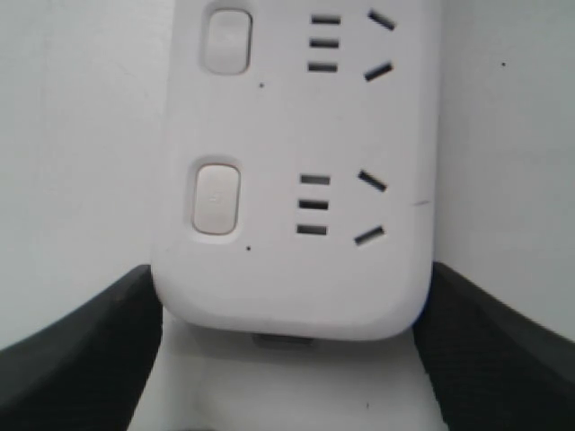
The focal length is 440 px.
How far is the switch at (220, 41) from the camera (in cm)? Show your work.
Physical span ≈ 1.2 cm
Endpoints: (204, 40), (249, 43)
Apparent span = √((249 - 204)² + (43 - 40)²) = 45 px
Distance from the camera = focal length × physical span / apparent span = 440 × 1.2 / 45 = 11.7 cm
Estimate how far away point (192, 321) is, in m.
0.111
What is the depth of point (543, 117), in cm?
13.9
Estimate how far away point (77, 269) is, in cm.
14.1
